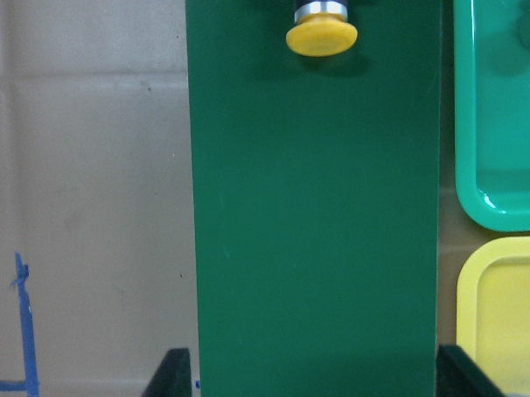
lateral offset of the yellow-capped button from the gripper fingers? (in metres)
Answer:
0.008 to the right
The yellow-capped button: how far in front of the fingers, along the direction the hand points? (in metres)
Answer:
0.065
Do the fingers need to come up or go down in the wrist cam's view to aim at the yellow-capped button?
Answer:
up
